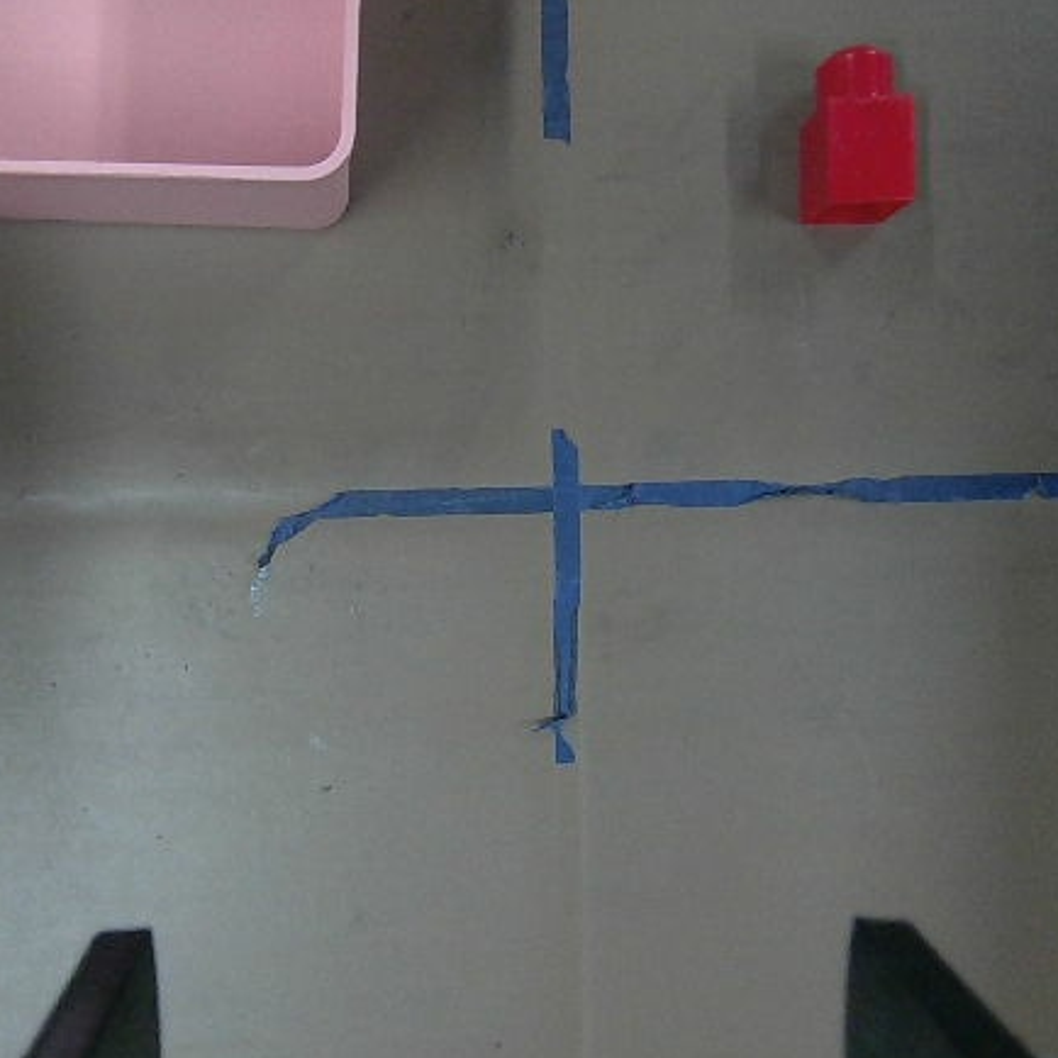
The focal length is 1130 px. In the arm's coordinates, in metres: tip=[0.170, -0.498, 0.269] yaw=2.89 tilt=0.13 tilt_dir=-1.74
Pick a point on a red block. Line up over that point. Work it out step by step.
Red block: at (859, 132)
Where the gripper would land: (455, 707)
Offset right in the image ≈ 0.142 m
Offset up in the image ≈ 0.201 m
Image right, in the arm's axes = (cos(yaw), sin(yaw)) = (cos(2.89), sin(2.89)) = (-0.969, 0.249)
Image up, in the arm's axes = (-sin(yaw), cos(yaw)) = (-0.249, -0.969)
Move = offset right · image right + offset up · image up = 0.142 · (-0.969, 0.249) + 0.201 · (-0.249, -0.969) = (-0.188, -0.159) m
New position = tip + move = (0.170, -0.498) + (-0.188, -0.159) = (-0.018, -0.657) m
Distance to move = √((-0.188)² + (-0.159)²) = 0.246 m
Lined up already (within 0.02 m)? 0.246 ≥ 0.02, so no
